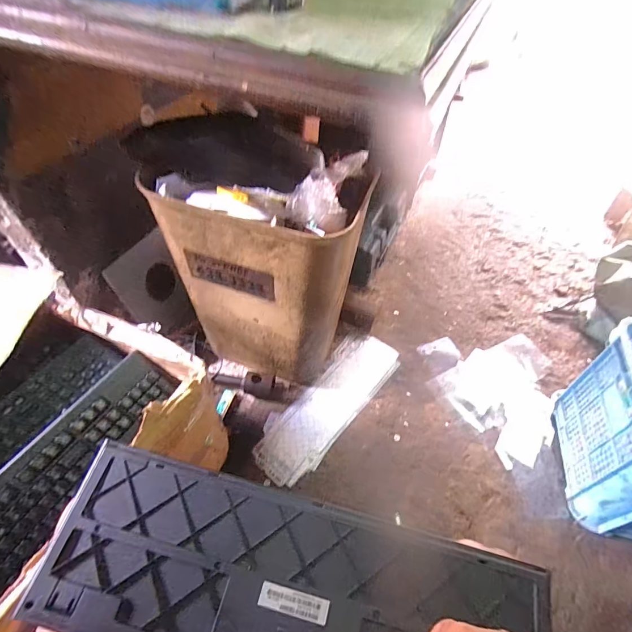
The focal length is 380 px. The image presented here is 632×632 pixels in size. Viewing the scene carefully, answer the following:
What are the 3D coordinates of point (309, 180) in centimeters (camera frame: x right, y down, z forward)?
(-0.9, -20.5, 58.5)

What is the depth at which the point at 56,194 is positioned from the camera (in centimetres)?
69.7

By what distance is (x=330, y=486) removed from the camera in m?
0.815

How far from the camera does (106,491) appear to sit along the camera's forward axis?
0.367m

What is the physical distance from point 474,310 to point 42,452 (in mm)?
1108

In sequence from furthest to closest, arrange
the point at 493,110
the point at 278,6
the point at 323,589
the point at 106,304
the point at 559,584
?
the point at 493,110, the point at 106,304, the point at 559,584, the point at 278,6, the point at 323,589

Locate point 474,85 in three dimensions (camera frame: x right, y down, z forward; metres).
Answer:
(0.869, -1.255, 2.077)

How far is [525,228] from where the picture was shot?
1.485m

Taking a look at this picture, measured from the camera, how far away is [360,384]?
0.988m

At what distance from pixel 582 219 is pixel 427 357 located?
1014mm

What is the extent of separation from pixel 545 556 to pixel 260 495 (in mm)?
709

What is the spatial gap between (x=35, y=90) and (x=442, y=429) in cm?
100.6

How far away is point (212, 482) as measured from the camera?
374 millimetres

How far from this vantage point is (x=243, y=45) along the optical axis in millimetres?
354

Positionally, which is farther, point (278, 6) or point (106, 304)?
point (106, 304)

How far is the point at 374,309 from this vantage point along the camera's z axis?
44.99 inches

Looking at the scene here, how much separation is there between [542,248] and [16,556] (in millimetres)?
1612

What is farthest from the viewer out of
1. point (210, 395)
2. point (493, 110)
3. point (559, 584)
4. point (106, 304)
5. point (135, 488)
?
point (493, 110)

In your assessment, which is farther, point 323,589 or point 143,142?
point 143,142

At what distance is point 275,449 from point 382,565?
55.2 cm

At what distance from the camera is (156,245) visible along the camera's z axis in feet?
3.060

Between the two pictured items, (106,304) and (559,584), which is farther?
(106,304)

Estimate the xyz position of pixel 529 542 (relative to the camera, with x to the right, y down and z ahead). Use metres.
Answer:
(0.445, 0.472, 0.756)
